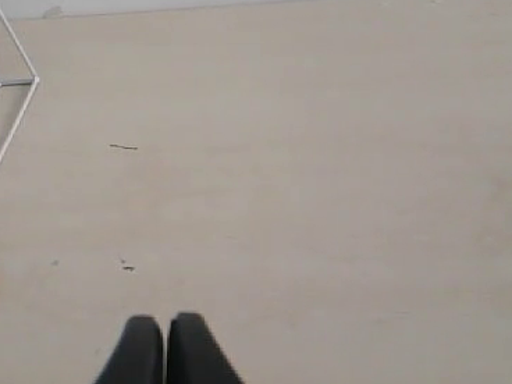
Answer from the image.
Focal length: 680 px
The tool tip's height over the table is 6.7 inches.
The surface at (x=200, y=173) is 0.0 inches above the table.
